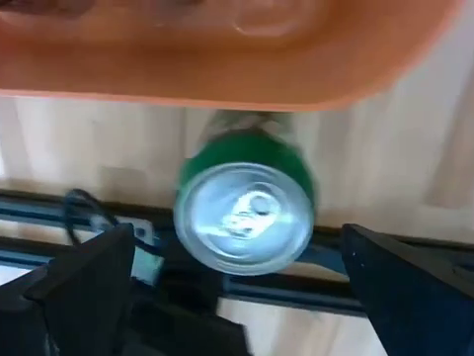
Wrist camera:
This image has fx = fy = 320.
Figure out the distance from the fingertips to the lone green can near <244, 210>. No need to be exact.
0.02 m
